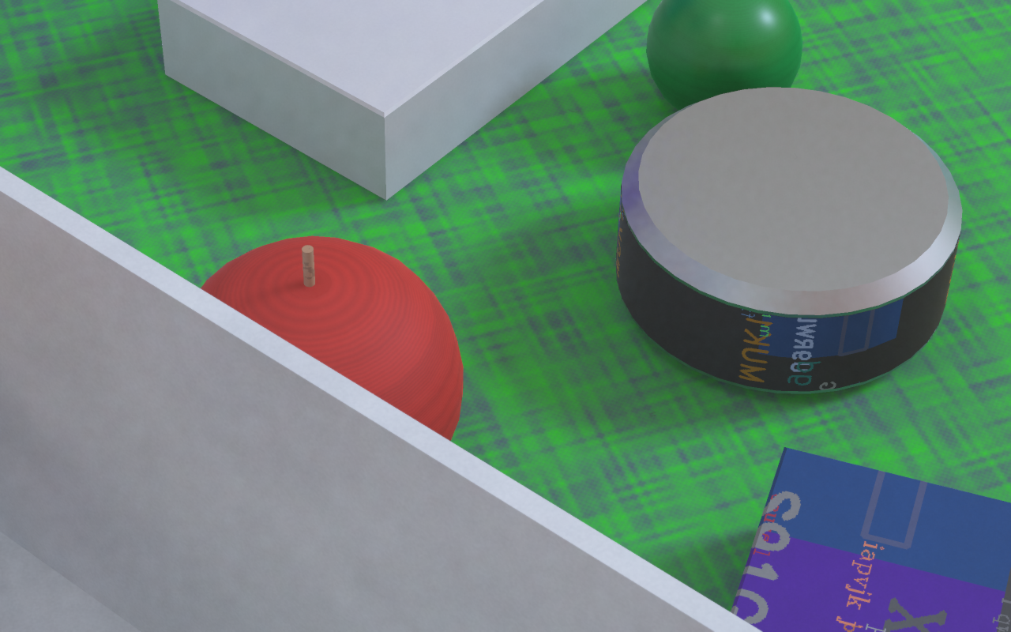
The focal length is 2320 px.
pixel [598, 155] z-depth: 25.1 inches
sensor-to-can at [787, 239] distance: 22.1 inches
estimated 3D distance, pixel [796, 103] to the ball at [722, 47]: 1.2 inches
measured depth of the ball at [722, 47]: 24.3 inches
sensor-to-pixel [237, 307] distance: 20.0 inches
distance between the can at [787, 239] and pixel [237, 307]: 5.5 inches
